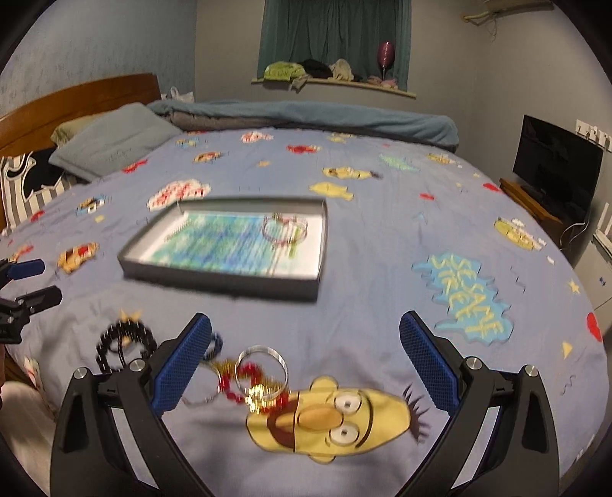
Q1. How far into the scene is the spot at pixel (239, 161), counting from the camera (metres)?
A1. 0.689 m

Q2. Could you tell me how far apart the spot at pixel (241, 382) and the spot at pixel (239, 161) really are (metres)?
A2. 0.663 m

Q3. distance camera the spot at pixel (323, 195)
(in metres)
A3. 0.481 m

